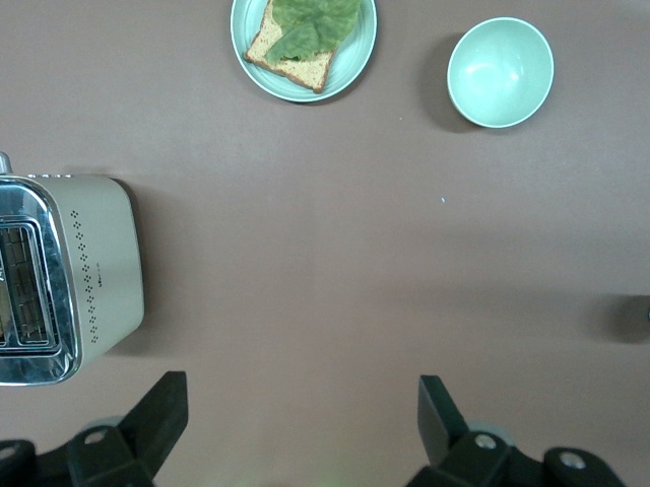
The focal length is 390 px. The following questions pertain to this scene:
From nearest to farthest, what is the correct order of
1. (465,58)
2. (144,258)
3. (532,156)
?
(465,58)
(532,156)
(144,258)

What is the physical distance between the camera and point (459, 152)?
1.889 feet

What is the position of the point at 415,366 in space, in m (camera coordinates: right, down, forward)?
(0.142, 0.192, 0.635)

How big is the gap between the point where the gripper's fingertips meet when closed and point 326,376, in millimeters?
503

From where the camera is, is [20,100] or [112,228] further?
[20,100]

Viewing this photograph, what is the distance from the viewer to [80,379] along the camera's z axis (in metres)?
0.66

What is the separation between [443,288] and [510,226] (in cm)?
13.7

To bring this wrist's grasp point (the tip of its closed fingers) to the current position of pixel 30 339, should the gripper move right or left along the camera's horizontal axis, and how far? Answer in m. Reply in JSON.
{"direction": "left", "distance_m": 0.349}

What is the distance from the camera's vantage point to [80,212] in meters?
0.48

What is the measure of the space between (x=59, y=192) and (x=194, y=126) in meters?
0.21

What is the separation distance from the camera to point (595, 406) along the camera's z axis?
634mm

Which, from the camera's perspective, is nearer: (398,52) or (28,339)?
(28,339)

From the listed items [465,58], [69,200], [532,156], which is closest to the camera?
[69,200]

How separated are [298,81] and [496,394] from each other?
0.57 meters

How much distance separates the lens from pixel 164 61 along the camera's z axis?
0.57 meters

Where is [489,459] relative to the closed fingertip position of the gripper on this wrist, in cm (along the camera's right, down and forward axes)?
(5.1, -0.8, -6.5)

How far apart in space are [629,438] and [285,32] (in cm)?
82.6

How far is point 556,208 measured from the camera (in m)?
0.58

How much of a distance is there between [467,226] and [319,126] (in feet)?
0.88

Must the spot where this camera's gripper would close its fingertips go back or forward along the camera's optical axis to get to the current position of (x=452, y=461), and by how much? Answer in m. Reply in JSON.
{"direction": "back", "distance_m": 0.064}

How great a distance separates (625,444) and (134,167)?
0.90 meters

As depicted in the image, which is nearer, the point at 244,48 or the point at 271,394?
the point at 244,48

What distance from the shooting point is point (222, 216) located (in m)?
0.61

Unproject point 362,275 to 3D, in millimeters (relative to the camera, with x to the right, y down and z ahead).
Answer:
(53, 43, 613)

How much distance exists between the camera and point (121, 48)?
57.0 centimetres

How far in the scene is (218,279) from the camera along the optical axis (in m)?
0.62

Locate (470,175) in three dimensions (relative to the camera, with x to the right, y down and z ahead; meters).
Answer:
(0.211, -0.108, 0.580)
